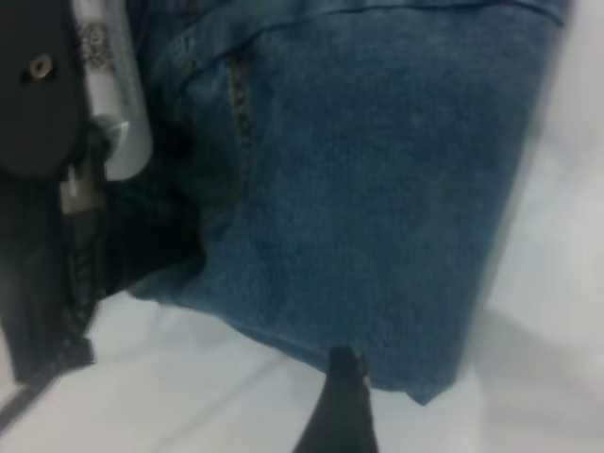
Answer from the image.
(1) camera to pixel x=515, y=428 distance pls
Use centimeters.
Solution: The depth is 21.2 centimeters.
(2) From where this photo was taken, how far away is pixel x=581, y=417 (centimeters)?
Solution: That's 20.3 centimeters.
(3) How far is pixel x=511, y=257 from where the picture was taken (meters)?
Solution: About 0.218 meters.
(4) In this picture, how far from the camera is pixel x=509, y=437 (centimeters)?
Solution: Looks like 21.3 centimeters.
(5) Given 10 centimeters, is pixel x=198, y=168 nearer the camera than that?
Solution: Nope.
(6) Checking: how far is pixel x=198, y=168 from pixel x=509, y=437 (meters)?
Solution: It's about 0.161 meters.
